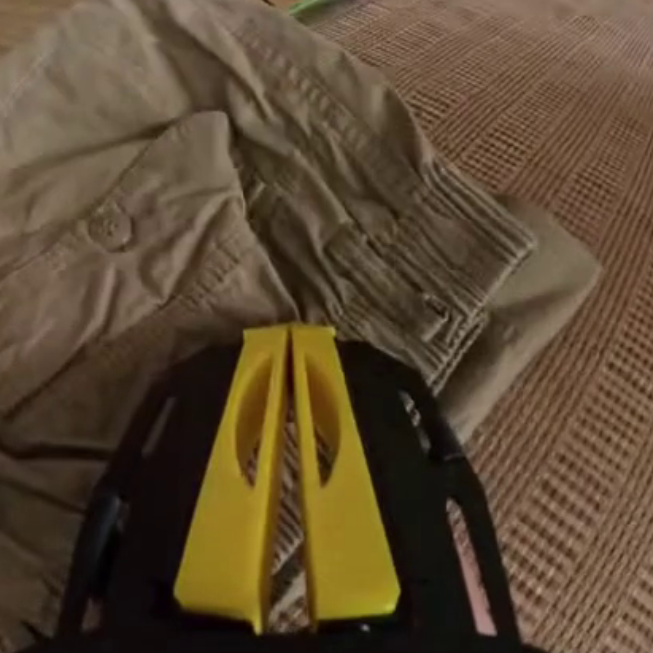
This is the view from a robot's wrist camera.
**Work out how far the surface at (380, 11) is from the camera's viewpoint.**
41cm

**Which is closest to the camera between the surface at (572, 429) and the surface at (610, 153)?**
The surface at (572, 429)

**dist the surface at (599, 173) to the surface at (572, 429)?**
20cm

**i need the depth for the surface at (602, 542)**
17cm

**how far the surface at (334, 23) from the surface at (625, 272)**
35cm

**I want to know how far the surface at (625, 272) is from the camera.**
24cm

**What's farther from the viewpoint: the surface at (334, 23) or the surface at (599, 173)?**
The surface at (334, 23)

